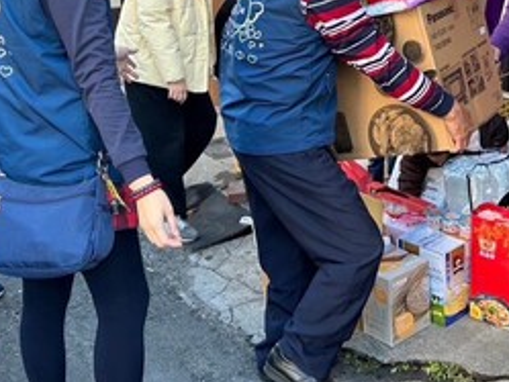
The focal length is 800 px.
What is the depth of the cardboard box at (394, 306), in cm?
316.4
